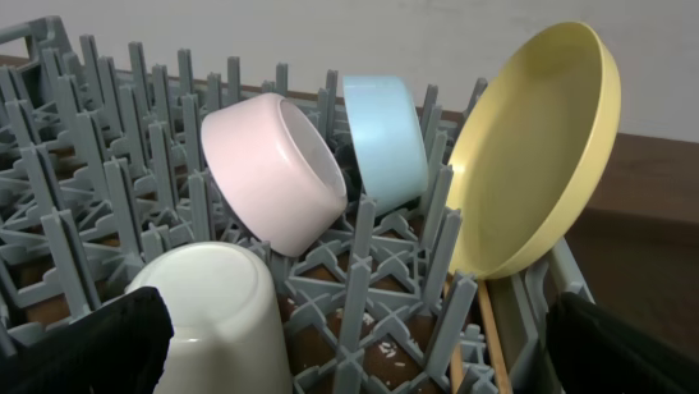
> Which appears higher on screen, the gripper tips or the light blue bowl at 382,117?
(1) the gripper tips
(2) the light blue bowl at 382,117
2
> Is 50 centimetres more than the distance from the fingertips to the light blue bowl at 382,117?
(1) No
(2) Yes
2
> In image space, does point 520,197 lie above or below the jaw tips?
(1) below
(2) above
2
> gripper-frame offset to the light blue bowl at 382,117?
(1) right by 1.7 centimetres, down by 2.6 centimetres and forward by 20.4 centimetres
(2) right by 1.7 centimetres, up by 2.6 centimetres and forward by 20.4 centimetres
1
